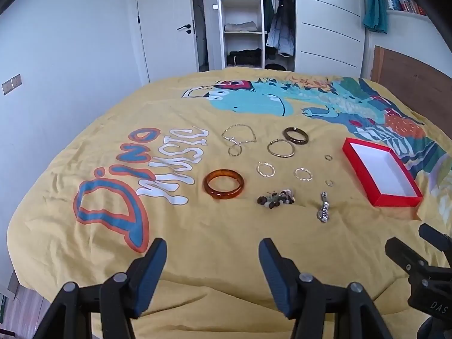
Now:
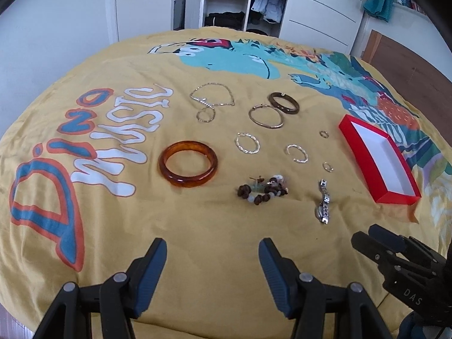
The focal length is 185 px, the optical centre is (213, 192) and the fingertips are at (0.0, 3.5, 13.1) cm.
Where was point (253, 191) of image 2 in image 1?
[269, 201]
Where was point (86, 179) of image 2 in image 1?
[150, 193]
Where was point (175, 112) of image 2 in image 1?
[212, 149]
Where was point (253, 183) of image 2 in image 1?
[269, 196]
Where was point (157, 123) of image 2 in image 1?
[199, 157]
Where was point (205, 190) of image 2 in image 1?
[235, 200]
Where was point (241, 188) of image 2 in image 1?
[259, 198]
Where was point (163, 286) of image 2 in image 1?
[206, 260]
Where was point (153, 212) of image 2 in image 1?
[200, 214]
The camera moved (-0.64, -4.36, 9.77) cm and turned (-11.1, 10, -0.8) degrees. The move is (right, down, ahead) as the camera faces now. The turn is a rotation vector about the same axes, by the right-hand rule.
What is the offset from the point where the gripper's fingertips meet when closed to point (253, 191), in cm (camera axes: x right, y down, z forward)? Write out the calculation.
Same point in image 1: (269, 201)
Lens distortion: small
Without the rotation = (269, 201) rotated by (11.1, -10, 0.8) degrees = (236, 166)
Disparity in y = 166 - 191 = -25 px
Pixels from centre = 166 - 192 = -26 px
Depth = (focal length · move down - pixels from centre · move ahead) / disparity = (185 · (-4.36) - (-26) · 9.77) / (-25) = (-806.6 - (-254.02)) / (-25) = -552.58 / (-25) = 22.1 cm
Right of the camera = (x - centre x) · depth / focal length = (253 - 213) · 22.1 / 185 = 4.8 cm
Down from the camera = (y - centre y) · depth / focal length = (191 - 192) · 22.1 / 185 = -0.1 cm
From the fingertips = (right, down, depth) - fingertips = (4.8, -0.1, 22.1) - (0.0, 3.5, 13.1) = (4.8, -3.6, 9.0) cm
If I closed now, would that point be between the fingertips? no
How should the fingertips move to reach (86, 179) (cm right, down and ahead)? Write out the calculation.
Same point in image 1: (150, 193)
Lens distortion: too large to triangulate
Depth ≈ 19.7 cm
Right of the camera ≈ -16.3 cm
Down from the camera ≈ -1.7 cm
From the fingertips = (right, down, depth) - fingertips = (-16.3, -1.7, 19.7) - (0.0, 3.5, 13.1) = (-16.3, -5.2, 6.6) cm
If I closed now, would that point be between the fingertips? no
